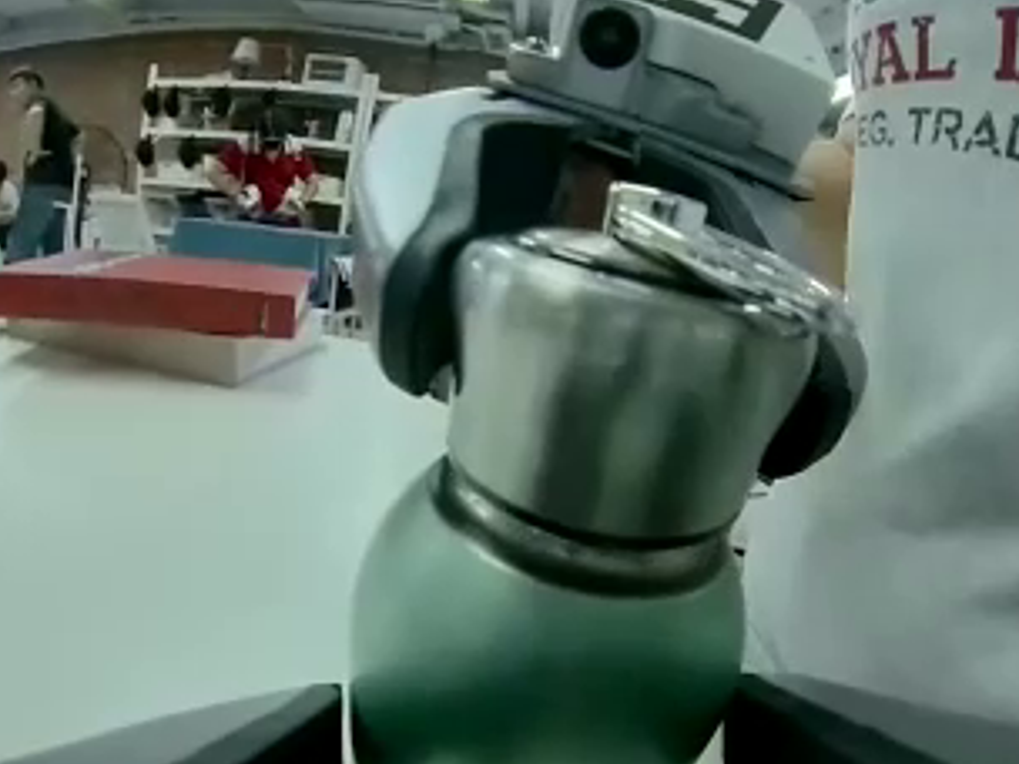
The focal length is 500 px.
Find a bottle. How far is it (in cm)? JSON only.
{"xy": [551, 591], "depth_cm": 5.5}
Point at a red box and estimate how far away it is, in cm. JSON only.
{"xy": [179, 293], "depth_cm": 31.0}
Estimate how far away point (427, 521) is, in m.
0.06
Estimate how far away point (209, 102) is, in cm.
316.4
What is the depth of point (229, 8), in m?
2.98
